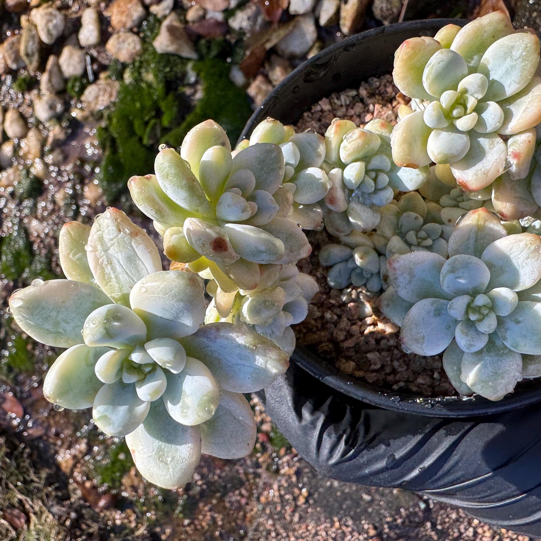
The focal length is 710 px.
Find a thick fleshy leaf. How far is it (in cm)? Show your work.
Location: (237, 356)
Endpoints: (187, 337), (283, 373)
Span in the image = √((283 − 187)² + (373 − 337)²) = 103 px
True span ≈ 2.7 cm
Depth = focal length × true span / span in the image = 710 × 2.7 / 103 = 18.6 cm
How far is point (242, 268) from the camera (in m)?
0.18
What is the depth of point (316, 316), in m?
0.25
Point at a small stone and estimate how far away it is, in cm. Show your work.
Location: (30, 47)
Endpoints: (29, 23), (32, 75)
Span in the image = √((32 − 29)² + (75 − 23)²) = 52 px
True span ≈ 2.6 cm
Depth = focal length × true span / span in the image = 710 × 2.6 / 52 = 35.5 cm
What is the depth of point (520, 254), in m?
0.20
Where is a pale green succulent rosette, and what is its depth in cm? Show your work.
Location: (145, 351)
Endpoints: (59, 243), (240, 455)
Span in the image = √((240 − 59)² + (455 − 243)²) = 279 px
True span ≈ 7.2 cm
Depth = focal length × true span / span in the image = 710 × 7.2 / 279 = 18.3 cm
